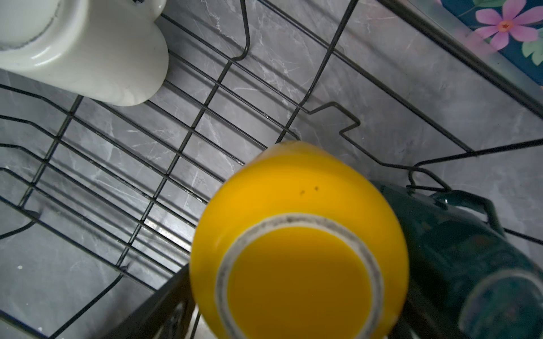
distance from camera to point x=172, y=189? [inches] Approx. 8.3 inches.
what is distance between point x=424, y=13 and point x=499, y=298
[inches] Approx. 10.6 inches.
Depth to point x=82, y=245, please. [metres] Approx. 0.212 metres.
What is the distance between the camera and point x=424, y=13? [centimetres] Approx. 22.0 centimetres.
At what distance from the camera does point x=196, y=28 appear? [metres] Approx. 0.204 metres.
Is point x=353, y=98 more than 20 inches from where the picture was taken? No.
